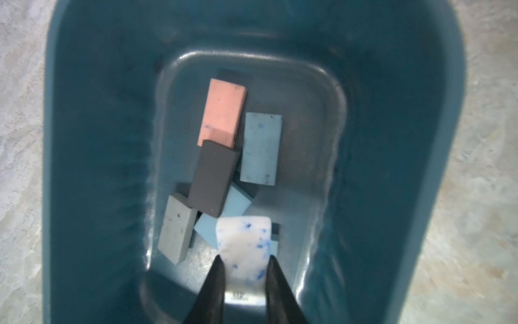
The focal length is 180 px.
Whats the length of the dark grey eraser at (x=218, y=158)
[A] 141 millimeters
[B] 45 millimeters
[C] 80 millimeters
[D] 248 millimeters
B
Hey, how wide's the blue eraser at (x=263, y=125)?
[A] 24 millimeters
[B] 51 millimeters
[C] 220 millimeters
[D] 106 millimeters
A
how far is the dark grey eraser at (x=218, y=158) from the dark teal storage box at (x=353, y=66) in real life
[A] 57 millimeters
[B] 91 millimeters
B
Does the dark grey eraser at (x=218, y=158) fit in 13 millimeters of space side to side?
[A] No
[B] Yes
A
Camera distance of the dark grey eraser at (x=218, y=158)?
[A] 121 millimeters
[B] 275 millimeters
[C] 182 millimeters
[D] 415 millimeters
A
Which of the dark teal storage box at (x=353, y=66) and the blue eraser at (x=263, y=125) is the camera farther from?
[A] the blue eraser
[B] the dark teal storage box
A
